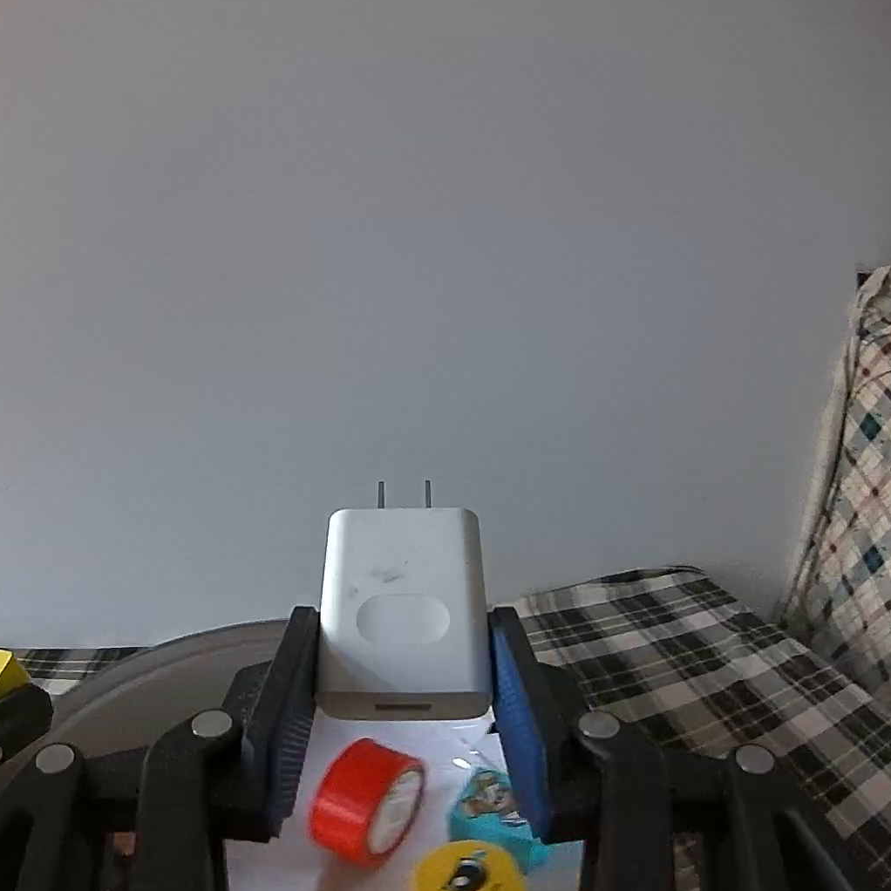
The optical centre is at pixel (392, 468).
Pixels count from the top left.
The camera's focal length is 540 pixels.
Could you estimate the x, y, z coordinates of the white charger relative to the camera? I'd like them in inches, and the axes are x right, y down, z forward.

(0.0, 1.3, 4.2)

